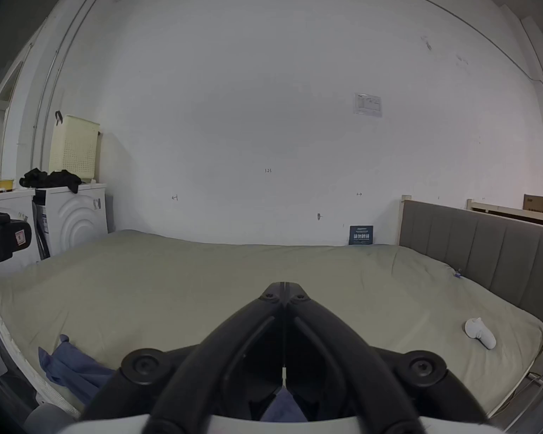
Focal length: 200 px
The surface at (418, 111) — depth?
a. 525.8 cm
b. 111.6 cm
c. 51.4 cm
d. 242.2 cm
b.
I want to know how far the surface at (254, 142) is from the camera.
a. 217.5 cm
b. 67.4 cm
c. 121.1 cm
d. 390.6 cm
c.
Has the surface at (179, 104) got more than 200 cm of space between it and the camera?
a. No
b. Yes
a.
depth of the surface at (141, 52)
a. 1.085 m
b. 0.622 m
a.
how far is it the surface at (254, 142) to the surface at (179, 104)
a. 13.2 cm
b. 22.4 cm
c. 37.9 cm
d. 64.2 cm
d.
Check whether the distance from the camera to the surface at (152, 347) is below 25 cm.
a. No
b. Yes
a.
